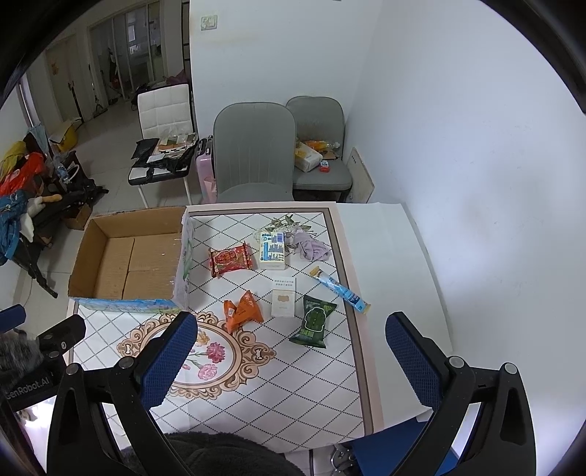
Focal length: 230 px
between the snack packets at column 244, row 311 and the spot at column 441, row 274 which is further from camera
the spot at column 441, row 274
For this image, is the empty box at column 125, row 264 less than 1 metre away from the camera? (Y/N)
Y
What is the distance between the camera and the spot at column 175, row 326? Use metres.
0.09 metres
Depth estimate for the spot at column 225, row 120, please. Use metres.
0.86 metres
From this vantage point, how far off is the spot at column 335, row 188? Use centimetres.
126 centimetres
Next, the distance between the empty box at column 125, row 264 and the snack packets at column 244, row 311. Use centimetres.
39 centimetres
